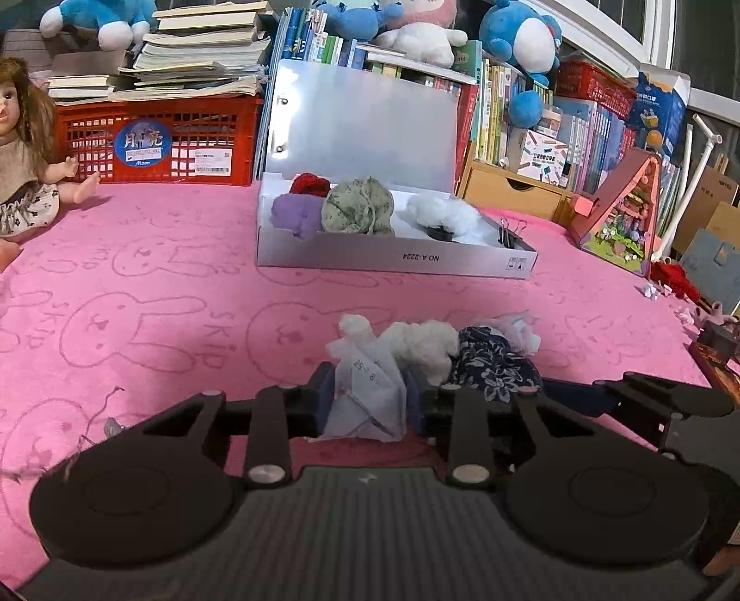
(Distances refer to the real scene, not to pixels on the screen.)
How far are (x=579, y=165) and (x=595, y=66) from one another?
0.258 metres

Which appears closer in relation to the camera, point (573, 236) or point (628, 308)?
point (628, 308)

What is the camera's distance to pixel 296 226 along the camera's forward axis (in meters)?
0.335

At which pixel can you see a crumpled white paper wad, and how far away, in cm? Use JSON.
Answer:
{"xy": [368, 393], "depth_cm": 14.8}

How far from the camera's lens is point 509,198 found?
628 mm

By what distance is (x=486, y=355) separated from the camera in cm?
18.4

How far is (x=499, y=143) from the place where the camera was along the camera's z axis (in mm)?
638

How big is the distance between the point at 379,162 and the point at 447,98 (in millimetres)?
186

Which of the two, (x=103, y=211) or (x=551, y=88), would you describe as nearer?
(x=103, y=211)

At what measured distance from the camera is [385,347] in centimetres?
16.6

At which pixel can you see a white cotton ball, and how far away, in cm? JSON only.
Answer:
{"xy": [423, 342], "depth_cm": 17.7}

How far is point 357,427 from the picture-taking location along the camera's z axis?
144mm

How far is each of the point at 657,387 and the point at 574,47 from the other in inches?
37.20

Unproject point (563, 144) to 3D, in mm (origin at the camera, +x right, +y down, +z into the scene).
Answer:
(407, -308, 597)

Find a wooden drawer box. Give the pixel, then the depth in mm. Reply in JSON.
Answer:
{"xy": [514, 194], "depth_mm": 626}

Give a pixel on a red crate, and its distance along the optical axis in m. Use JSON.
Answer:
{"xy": [157, 144], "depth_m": 0.431}

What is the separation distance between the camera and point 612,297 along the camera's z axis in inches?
15.85

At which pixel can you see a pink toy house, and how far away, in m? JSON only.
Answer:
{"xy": [620, 217], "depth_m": 0.543}

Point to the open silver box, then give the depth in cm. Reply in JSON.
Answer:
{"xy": [393, 257], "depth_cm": 31.1}

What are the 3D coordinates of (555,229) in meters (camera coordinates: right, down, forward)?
(0.394, -0.131, 0.651)

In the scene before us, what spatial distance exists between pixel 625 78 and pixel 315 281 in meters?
1.086

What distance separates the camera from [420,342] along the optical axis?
17.6 centimetres

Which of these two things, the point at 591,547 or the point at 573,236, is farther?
the point at 573,236
